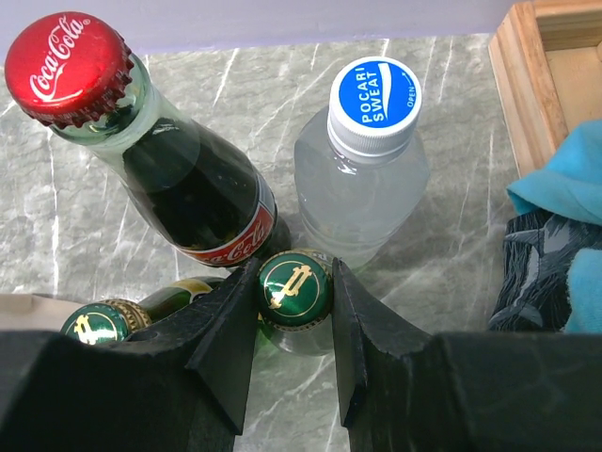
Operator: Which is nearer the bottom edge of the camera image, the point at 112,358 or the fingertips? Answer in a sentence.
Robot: The point at 112,358 is nearer the bottom of the camera image than the fingertips.
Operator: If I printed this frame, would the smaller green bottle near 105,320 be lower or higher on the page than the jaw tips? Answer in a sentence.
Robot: The smaller green bottle near 105,320 is lower in the frame.
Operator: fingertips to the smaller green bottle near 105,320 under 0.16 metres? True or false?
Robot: true
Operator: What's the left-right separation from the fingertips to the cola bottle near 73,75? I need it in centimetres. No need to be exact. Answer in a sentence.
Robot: Measured left/right from the fingertips, the cola bottle near 73,75 sits 5 centimetres left.
